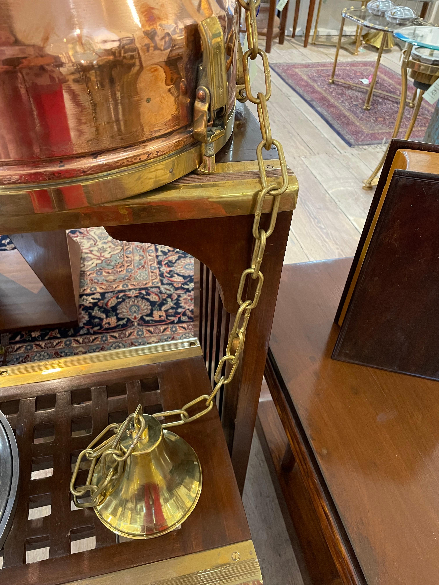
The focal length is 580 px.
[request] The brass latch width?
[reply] 29 mm
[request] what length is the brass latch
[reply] 142 mm
